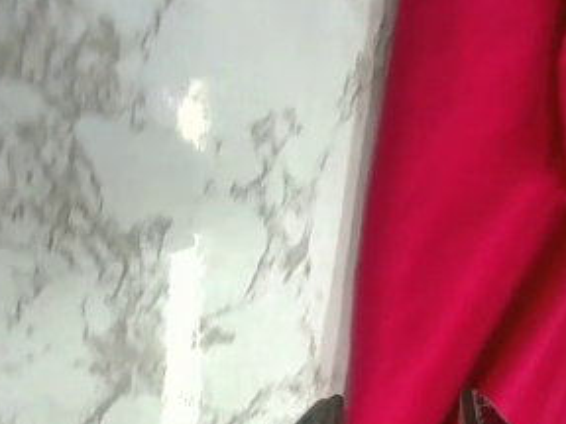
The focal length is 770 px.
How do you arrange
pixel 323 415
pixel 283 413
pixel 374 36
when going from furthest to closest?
pixel 283 413
pixel 374 36
pixel 323 415

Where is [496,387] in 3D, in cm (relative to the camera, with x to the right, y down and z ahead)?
(6.5, 5.3, 22.5)

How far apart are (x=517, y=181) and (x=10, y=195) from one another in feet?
0.406

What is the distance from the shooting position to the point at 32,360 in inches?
7.06

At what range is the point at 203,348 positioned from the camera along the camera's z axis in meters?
0.194

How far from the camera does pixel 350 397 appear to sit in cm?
21.4

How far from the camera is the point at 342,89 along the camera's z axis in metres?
0.186

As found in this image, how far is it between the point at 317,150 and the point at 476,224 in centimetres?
5.0

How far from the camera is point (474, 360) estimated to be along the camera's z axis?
0.221 metres

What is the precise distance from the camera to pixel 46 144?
167 mm

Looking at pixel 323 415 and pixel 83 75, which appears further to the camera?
pixel 83 75

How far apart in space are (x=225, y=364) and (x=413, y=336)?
0.053 metres

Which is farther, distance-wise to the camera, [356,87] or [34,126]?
[356,87]

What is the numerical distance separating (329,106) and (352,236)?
0.113ft

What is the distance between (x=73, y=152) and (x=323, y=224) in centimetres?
6.1

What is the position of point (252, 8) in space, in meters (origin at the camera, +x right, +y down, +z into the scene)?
(-0.006, -0.043, 0.173)

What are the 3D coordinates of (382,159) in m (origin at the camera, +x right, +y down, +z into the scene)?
(0.025, -0.013, 0.193)

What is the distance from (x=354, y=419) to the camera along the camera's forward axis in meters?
0.215

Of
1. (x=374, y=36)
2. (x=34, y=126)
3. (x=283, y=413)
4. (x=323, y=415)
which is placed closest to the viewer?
(x=323, y=415)

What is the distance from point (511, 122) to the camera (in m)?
0.198

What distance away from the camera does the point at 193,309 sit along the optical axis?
19.0cm

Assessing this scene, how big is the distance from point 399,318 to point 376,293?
0.011 meters

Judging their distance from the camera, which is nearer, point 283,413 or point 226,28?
point 226,28
